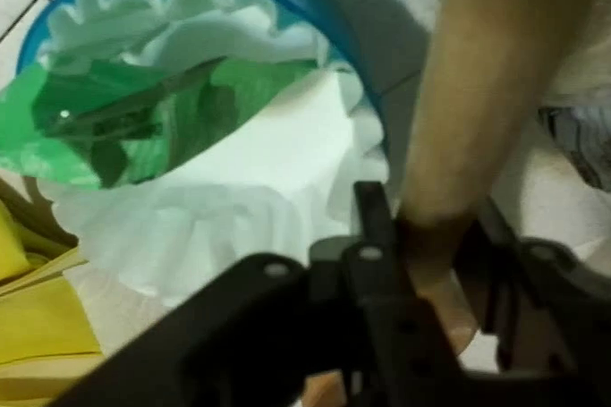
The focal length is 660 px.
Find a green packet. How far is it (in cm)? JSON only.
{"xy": [98, 122], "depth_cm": 14.8}
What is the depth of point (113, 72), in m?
0.16
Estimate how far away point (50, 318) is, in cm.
30.8
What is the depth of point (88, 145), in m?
0.16
